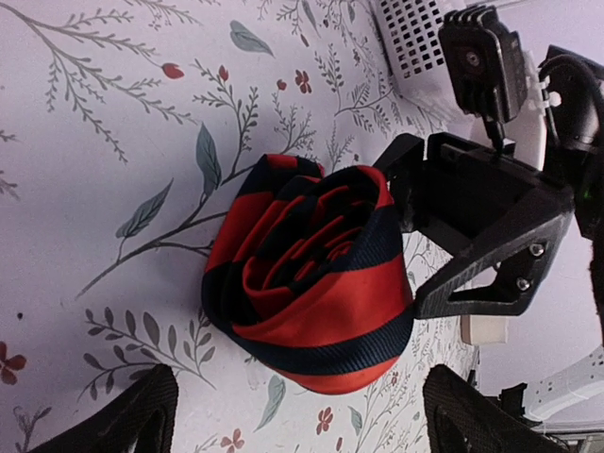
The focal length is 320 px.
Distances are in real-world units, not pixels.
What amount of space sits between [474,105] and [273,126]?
0.102m

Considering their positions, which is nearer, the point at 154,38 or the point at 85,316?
the point at 85,316

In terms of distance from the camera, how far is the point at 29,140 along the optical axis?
6.8cm

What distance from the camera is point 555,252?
0.118 m

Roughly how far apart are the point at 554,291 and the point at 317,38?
0.681 metres

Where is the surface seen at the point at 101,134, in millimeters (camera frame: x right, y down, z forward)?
(-64, -28, 88)

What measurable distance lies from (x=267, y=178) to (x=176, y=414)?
0.102 m

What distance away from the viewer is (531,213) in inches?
4.41

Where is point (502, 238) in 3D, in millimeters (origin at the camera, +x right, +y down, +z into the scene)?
(82, 6, 112)

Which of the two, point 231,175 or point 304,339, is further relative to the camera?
point 231,175

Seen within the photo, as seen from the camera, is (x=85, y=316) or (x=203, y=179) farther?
(x=203, y=179)

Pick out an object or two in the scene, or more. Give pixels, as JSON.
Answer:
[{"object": "coil", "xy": [307, 274]}]

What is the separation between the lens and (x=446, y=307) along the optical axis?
0.397ft

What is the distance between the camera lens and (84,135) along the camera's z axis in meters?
0.083

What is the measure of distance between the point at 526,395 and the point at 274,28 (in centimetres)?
60.5

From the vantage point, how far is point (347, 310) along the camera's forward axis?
93 millimetres

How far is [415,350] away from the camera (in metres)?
0.284

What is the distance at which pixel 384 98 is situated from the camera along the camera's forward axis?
0.294 meters
